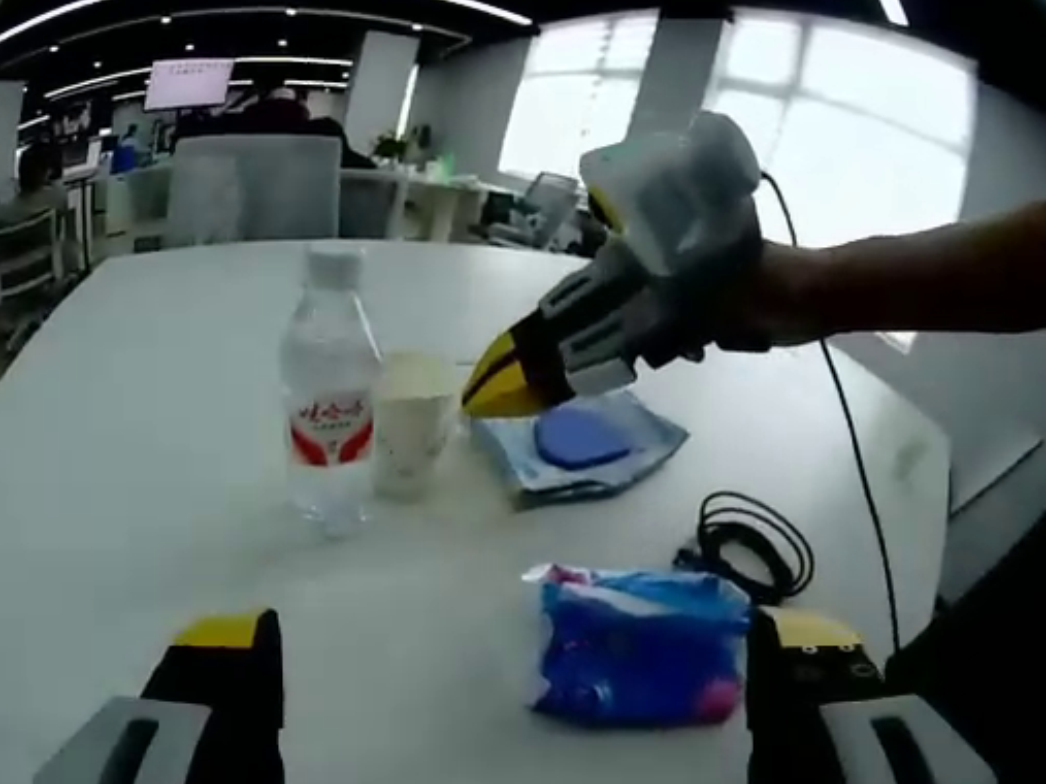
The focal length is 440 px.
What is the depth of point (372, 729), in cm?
16.3
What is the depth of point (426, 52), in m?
4.602
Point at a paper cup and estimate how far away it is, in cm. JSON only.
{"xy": [419, 386], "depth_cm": 27.9}
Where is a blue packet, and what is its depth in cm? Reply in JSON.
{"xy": [644, 644], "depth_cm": 20.7}
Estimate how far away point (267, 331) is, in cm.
45.7
